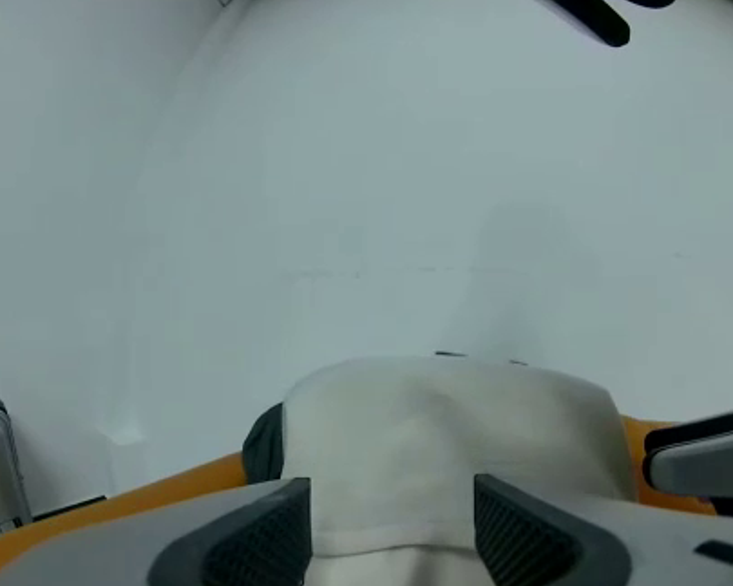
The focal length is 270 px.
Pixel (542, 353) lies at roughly 41.4 cm from the camera.
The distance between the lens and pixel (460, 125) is 56.6 cm.
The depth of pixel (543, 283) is 44.0 cm.
